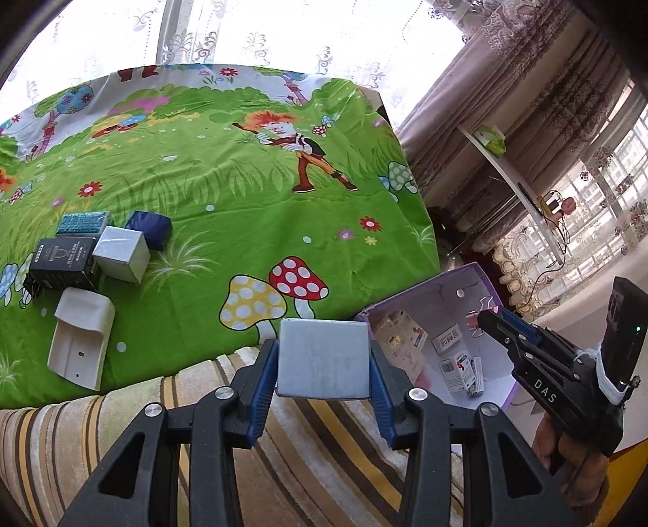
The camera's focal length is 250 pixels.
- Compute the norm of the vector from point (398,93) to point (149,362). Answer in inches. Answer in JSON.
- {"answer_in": 42.0}
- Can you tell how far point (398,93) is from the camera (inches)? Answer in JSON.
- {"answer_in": 28.7}
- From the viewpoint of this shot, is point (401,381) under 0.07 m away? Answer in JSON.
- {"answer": false}
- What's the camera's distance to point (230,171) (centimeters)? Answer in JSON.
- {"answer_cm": 30.1}
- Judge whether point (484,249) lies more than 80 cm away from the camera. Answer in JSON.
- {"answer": true}
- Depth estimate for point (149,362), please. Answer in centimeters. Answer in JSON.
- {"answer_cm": 16.8}
